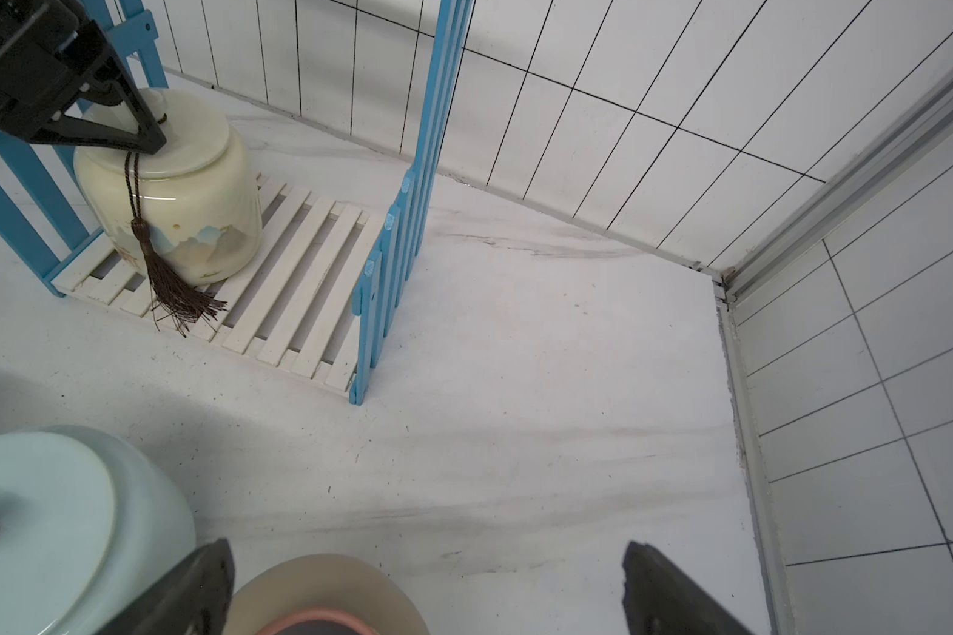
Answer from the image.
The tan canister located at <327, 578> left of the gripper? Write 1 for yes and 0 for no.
1
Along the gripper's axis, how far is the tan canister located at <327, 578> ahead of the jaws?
About 6.1 cm.
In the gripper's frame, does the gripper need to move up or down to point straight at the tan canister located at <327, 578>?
Down.
